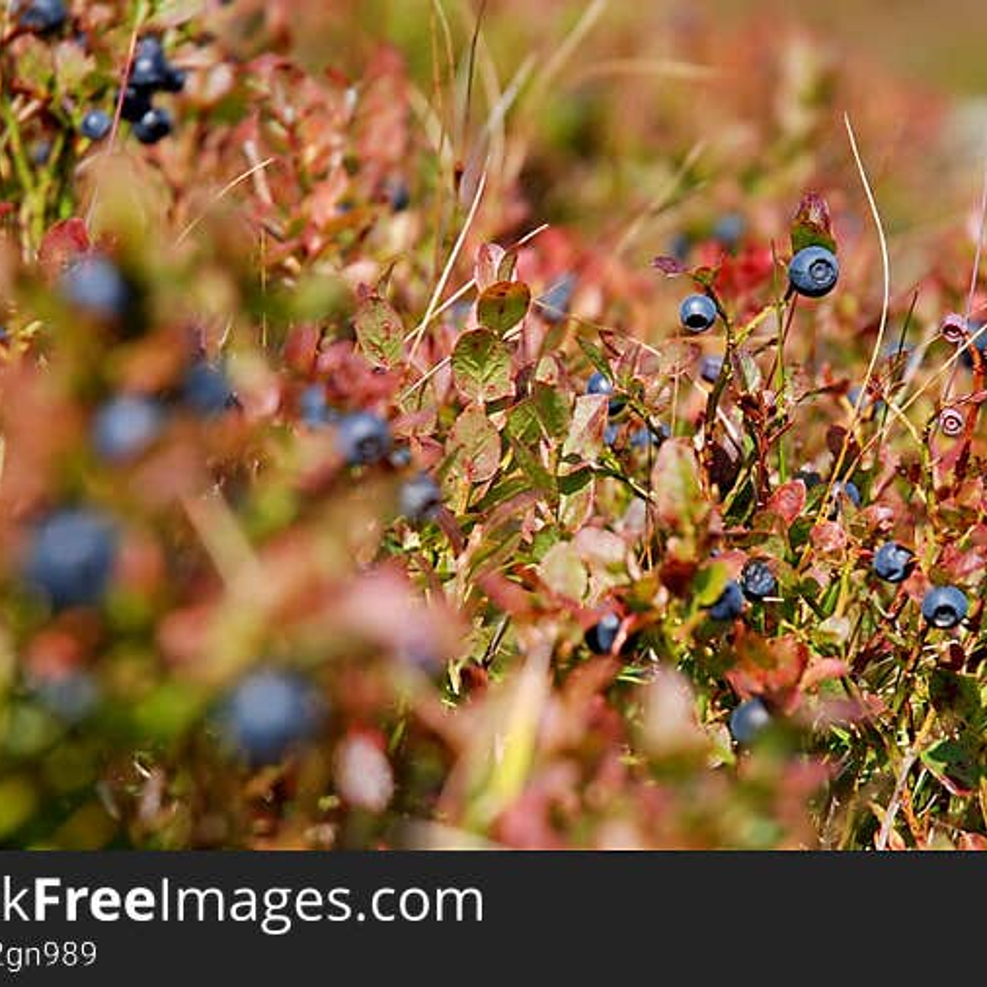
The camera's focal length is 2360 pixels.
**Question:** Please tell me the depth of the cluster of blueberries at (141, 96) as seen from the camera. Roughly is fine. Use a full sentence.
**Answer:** The range from the camera to the cluster of blueberries at (141, 96) is 33 centimeters.

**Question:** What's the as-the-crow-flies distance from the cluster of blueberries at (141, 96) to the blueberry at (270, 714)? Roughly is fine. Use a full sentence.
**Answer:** A string stretched from the cluster of blueberries at (141, 96) to the blueberry at (270, 714) would measure 16 centimeters.

